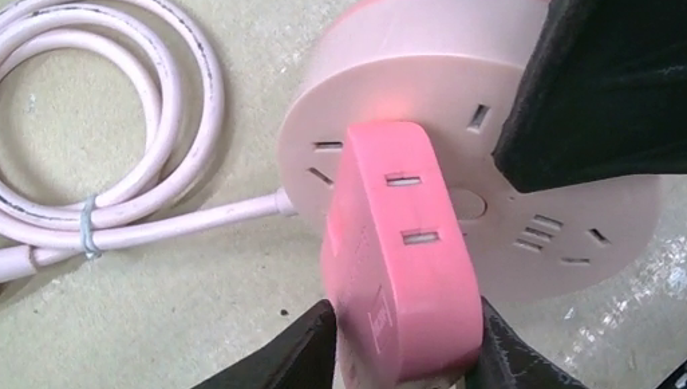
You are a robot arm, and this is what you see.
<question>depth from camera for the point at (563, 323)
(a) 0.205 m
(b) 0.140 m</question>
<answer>(a) 0.205 m</answer>
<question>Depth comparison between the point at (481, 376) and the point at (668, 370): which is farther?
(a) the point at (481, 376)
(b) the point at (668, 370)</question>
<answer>(b) the point at (668, 370)</answer>
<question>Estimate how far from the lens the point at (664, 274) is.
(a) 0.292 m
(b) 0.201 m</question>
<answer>(b) 0.201 m</answer>
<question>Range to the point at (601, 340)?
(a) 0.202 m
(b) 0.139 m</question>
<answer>(a) 0.202 m</answer>
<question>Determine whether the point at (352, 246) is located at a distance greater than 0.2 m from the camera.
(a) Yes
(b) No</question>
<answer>(b) No</answer>
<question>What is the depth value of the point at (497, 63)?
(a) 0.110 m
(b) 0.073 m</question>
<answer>(a) 0.110 m</answer>
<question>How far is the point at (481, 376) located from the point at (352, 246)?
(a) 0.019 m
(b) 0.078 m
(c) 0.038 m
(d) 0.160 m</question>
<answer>(c) 0.038 m</answer>
